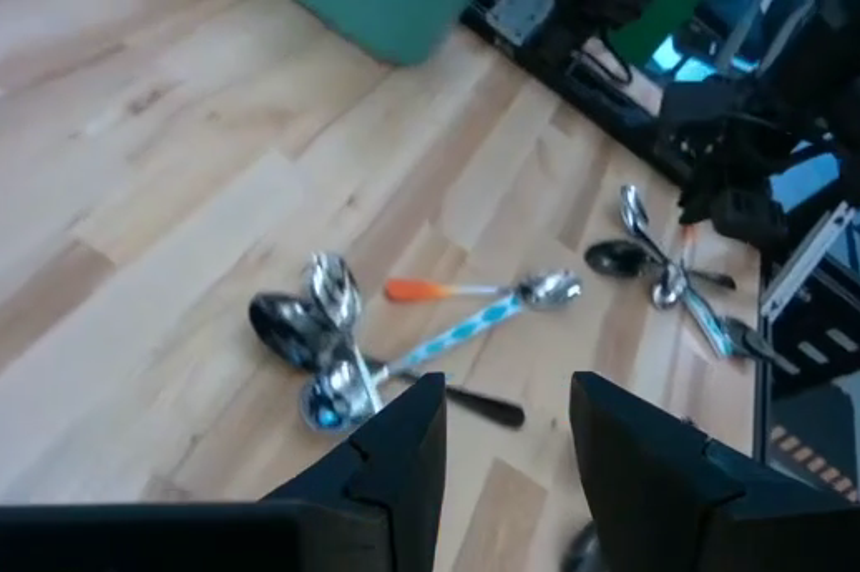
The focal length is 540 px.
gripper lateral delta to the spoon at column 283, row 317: Left: 0.118 m.
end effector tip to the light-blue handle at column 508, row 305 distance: 0.328 m.
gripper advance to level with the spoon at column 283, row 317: 0.207 m.
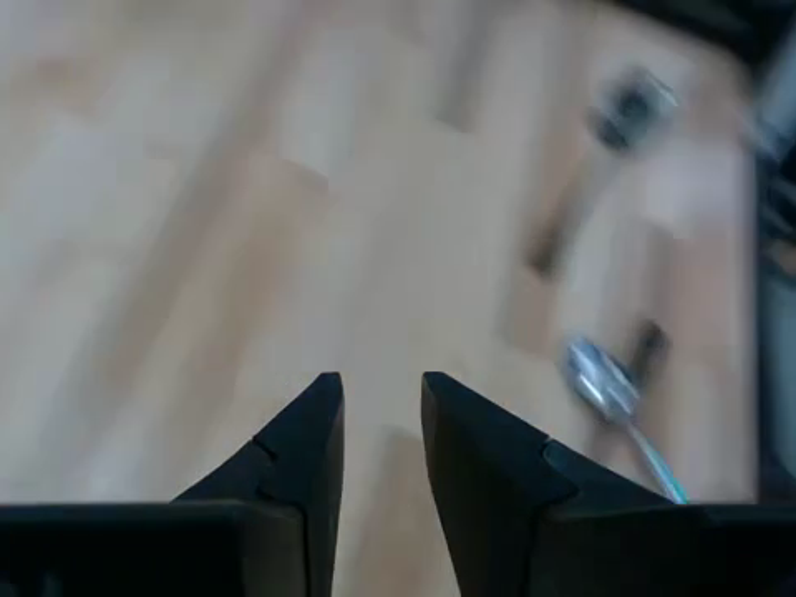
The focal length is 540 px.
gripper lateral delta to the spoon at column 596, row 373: Right: 0.154 m.
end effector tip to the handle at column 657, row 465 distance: 0.292 m.
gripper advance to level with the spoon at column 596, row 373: 0.205 m.
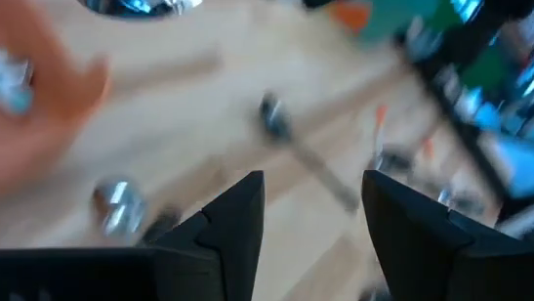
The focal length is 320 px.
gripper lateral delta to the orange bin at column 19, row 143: Left: 0.229 m.
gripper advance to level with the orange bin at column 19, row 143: 0.140 m.
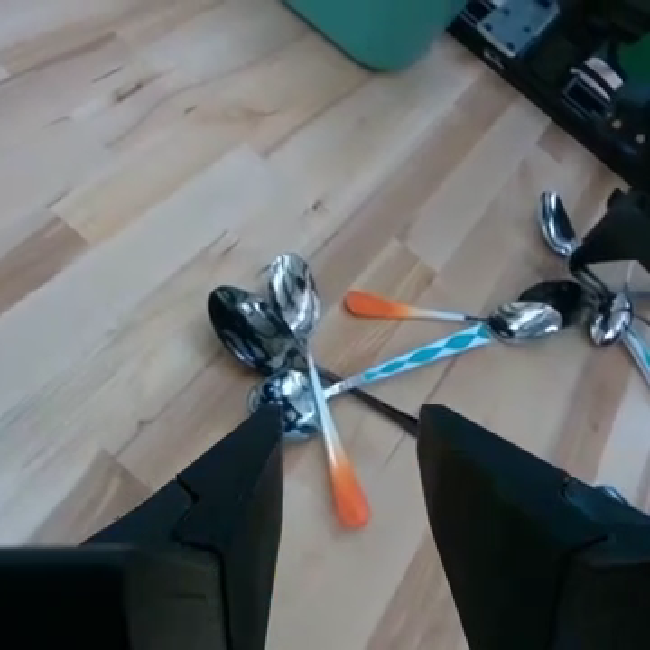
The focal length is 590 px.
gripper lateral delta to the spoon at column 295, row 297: Left: 0.013 m.
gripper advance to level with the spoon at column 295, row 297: 0.257 m.
